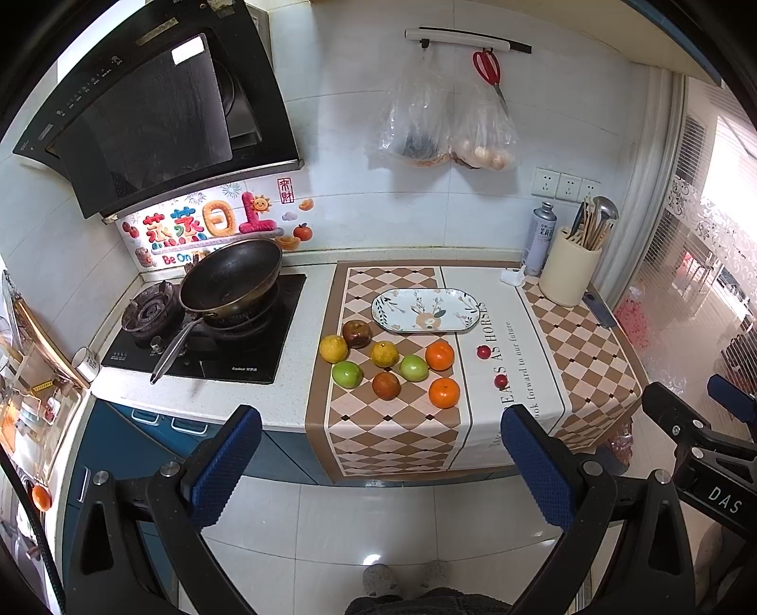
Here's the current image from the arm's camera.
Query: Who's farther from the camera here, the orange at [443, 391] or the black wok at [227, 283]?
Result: The black wok.
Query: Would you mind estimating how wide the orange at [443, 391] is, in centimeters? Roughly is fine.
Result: 6 cm.
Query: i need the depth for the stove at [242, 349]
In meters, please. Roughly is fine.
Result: 0.69 m.
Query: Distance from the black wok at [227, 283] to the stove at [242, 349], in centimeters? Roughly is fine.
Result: 23 cm.
